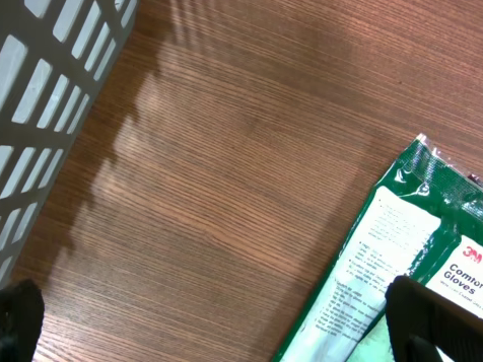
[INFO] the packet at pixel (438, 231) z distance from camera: 0.245 metres
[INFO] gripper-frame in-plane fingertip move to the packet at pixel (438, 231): 0.168 metres to the right and 0.070 metres down
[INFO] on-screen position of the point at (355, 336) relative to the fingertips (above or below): below
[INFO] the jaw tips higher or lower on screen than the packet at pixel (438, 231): lower
